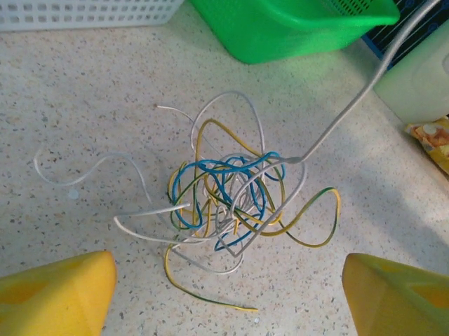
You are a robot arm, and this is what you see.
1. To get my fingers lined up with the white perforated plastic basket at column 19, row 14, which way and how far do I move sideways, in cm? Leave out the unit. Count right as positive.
-17.7
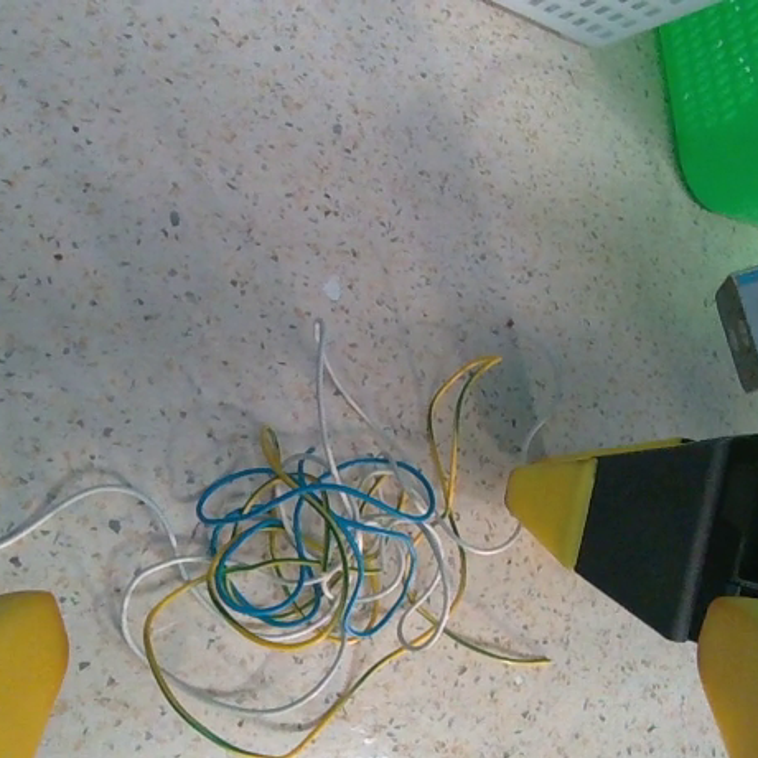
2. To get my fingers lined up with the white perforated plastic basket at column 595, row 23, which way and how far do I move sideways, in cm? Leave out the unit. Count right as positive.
+11.1
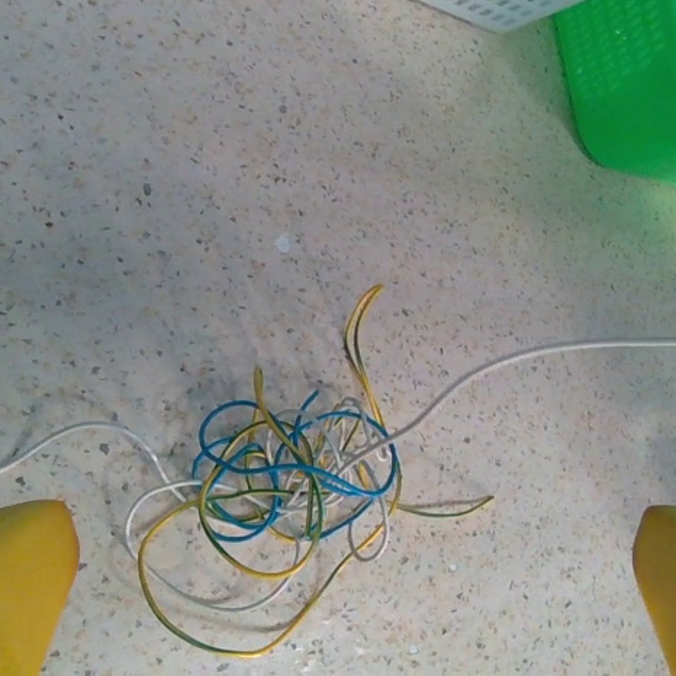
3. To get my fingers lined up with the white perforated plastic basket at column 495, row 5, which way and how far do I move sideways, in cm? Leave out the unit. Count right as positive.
+8.4
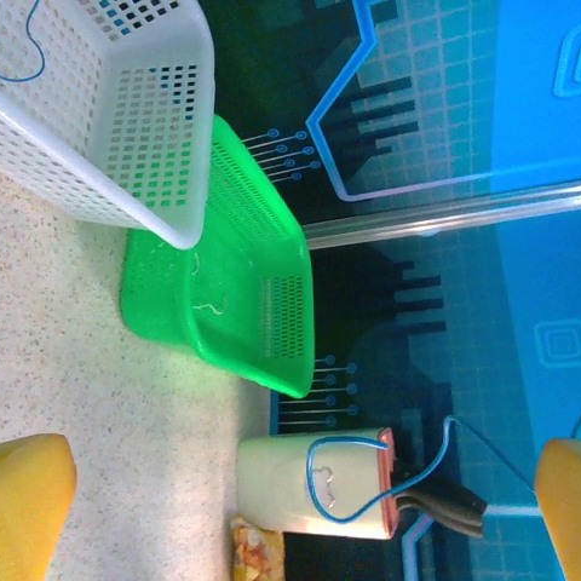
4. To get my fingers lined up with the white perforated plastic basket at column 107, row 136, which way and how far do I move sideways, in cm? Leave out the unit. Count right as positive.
-18.7
